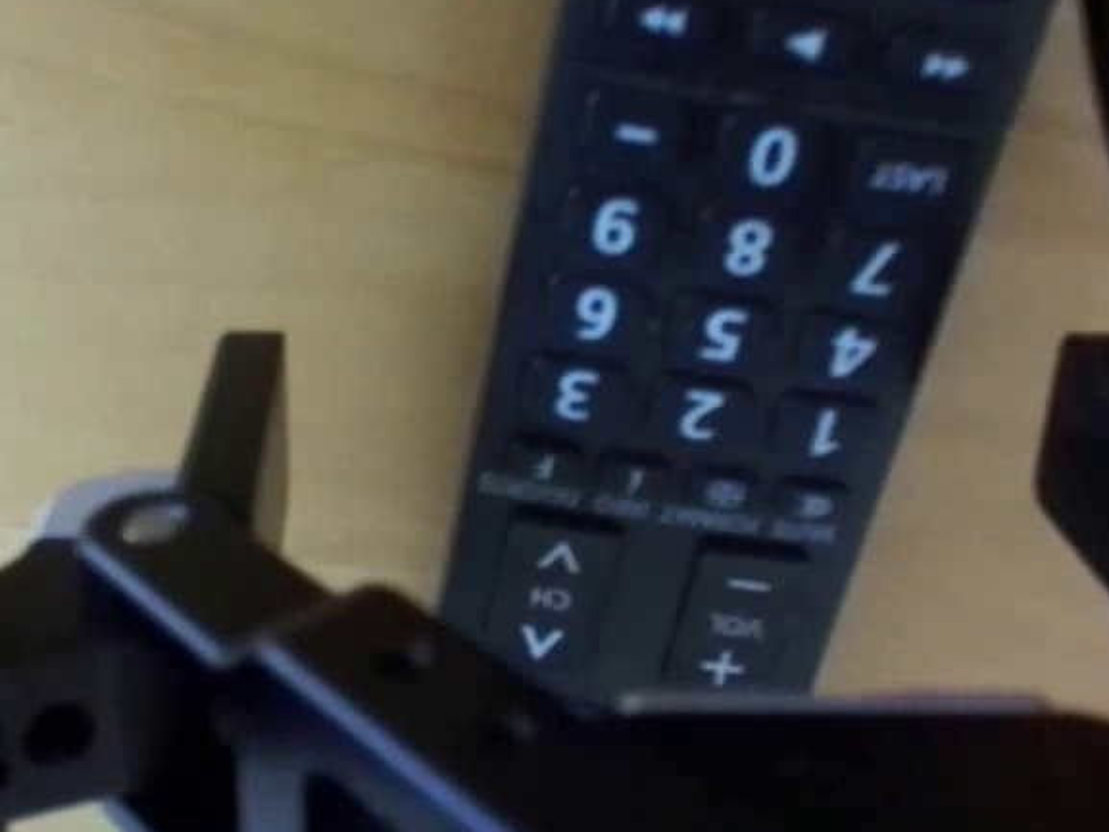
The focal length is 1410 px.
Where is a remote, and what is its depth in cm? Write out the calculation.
Position in the image: (760, 202)
Edge pixels: (548, 59), (1000, 150)
Size in the image = √((1000 - 548)² + (150 - 59)²) = 461 px
True size ≈ 4.8 cm
Distance = focal length × true size / size in the image = 1410 × 4.8 / 461 = 14.7 cm
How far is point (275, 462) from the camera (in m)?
0.139
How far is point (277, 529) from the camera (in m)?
0.147
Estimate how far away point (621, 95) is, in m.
0.146
